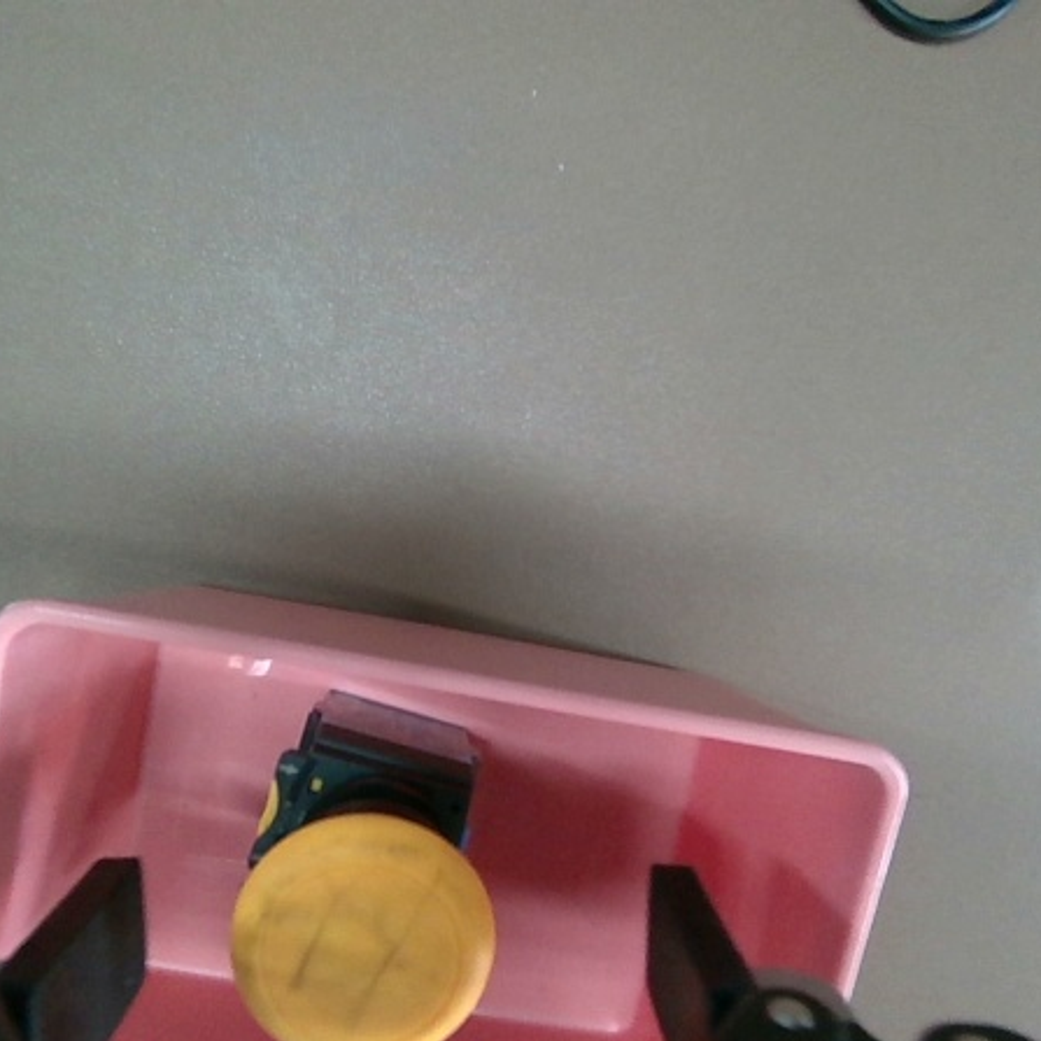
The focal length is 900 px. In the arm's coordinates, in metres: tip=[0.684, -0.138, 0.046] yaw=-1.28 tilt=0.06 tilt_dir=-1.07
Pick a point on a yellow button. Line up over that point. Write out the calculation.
Yellow button: pixel (362, 921)
Spot straight below the gripper: (405, 890)
Error right in the picture ≈ -0.005 m
Error up in the picture ≈ 0.013 m, ignoring height (the point only appears below the landing spot because of the viewpoint)
Picture right, in the arm's axes = (cos(yaw), sin(yaw)) = (cos(-1.28), sin(-1.28)) = (0.287, -0.958)
Picture up, in the arm's axes = (-sin(yaw), cos(yaw)) = (0.958, 0.287)
Move = error right · picture right + error up · picture up = -0.005 · (0.287, -0.958) + 0.013 · (0.958, 0.287) = (0.011, 0.009) m
Goal = tip + move = (0.684, -0.138) + (0.011, 0.009) = (0.695, -0.129) m
Distance to move = √(0.011² + 0.009²) = 0.014 m
Lined up already (within 0.02 m)? 0.014 < 0.02, so yes
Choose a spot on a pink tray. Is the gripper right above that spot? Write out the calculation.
Pink tray: pixel (140, 716)
Spot straight below the gripper: (405, 890)
Error right in the picture ≈ -0.056 m
Error up in the picture ≈ 0.024 m
Picture right, in the arm's axes = (cos(yaw), sin(yaw)) = (cos(-1.28), sin(-1.28)) = (0.287, -0.958)
Picture up, in the arm's axes = (-sin(yaw), cos(yaw)) = (0.958, 0.287)
Move = error right · picture right + error up · picture up = -0.056 · (0.287, -0.958) + 0.024 · (0.958, 0.287) = (0.007, 0.061) m
Goal = tip + move = (0.684, -0.138) + (0.007, 0.061) = (0.691, -0.077) m
Distance to move = √(0.007² + 0.061²) = 0.061 m
Lined up (within 0.02 m)? 0.061 ≥ 0.02, so no
